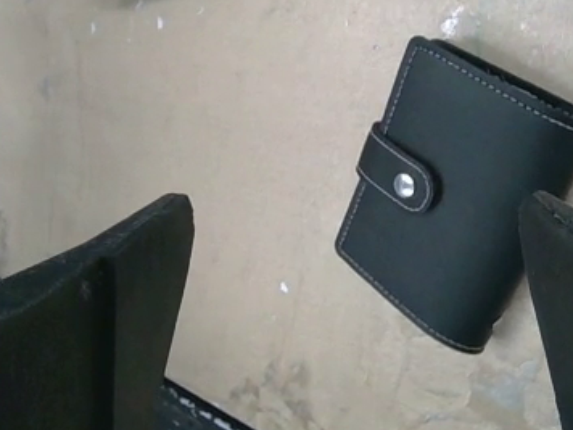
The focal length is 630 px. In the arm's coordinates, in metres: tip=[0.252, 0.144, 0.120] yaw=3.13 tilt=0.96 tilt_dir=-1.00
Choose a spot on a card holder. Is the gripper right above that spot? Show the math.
Card holder: pixel (469, 137)
Where the gripper would land: (514, 155)
Error right in the image ~ -0.018 m
Error up in the image ~ 0.005 m
Image right, in the arm's axes = (cos(yaw), sin(yaw)) = (cos(3.13), sin(3.13)) = (-1.000, 0.012)
Image up, in the arm's axes = (-sin(yaw), cos(yaw)) = (-0.012, -1.000)
Move = error right * image right + error up * image up = -0.018 * (-1.000, 0.012) + 0.005 * (-0.012, -1.000) = (0.018, -0.005) m
Goal = tip + move = (0.252, 0.144) + (0.018, -0.005) = (0.270, 0.139) m
Distance to move = sqrt(0.018**2 + (-0.005)**2) = 0.019 m
Lined up (within 0.02 m)? 0.019 < 0.02, so yes
